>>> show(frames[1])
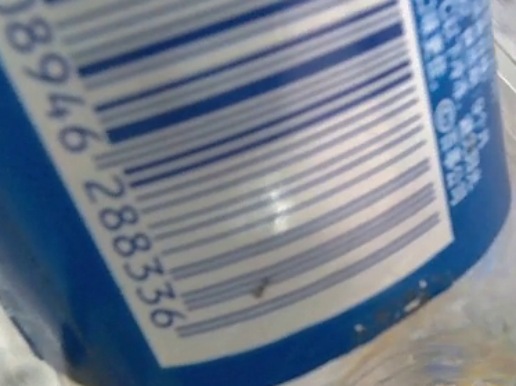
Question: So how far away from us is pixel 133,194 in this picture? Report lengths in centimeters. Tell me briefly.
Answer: Measured from the camera, pixel 133,194 is 4.7 cm away.

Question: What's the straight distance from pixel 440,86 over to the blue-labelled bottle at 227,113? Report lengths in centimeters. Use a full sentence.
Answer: The distance of pixel 440,86 from the blue-labelled bottle at 227,113 is about 2.3 cm.

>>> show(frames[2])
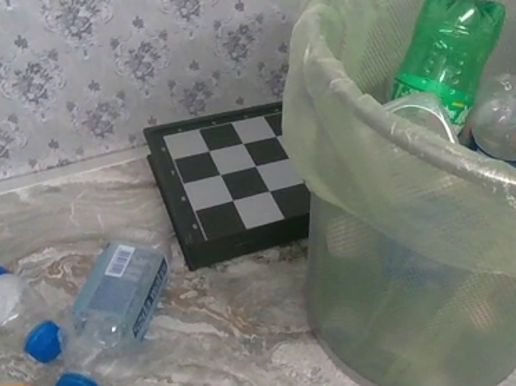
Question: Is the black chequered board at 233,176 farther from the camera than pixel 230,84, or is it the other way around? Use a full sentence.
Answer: Of the black chequered board at 233,176 and pixel 230,84, the one sitting further away is pixel 230,84.

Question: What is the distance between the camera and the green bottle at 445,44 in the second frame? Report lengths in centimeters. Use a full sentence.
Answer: The green bottle at 445,44 in the second frame has a depth from the camera of 35.8 cm.

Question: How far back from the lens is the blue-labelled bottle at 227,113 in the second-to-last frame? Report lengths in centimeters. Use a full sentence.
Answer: The range from the camera to the blue-labelled bottle at 227,113 in the second-to-last frame is 4.6 cm.

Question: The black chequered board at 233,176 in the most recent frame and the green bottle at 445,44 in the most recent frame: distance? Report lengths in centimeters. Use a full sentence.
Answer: The 3D distance between the black chequered board at 233,176 in the most recent frame and the green bottle at 445,44 in the most recent frame comes to 28.1 cm.

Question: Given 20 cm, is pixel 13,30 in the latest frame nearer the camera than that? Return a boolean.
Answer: False

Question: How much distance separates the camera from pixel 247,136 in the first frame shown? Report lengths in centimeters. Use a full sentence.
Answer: The z-distance from the camera to pixel 247,136 in the first frame shown is 4.7 cm.

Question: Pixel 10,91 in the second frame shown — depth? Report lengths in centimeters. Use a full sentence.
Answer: From where the picture was taken, pixel 10,91 in the second frame shown is about 58.3 cm away.

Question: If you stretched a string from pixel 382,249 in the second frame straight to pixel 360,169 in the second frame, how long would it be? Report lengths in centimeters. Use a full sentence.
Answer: Measured point to point, pixel 382,249 in the second frame and pixel 360,169 in the second frame are 6.6 cm apart.

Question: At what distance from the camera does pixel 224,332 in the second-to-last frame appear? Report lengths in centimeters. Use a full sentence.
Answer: From where the picture was taken, pixel 224,332 in the second-to-last frame is about 5.1 cm away.

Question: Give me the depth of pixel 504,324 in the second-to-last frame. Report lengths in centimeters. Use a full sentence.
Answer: In camera coordinates, pixel 504,324 in the second-to-last frame has a depth of 6.3 cm.

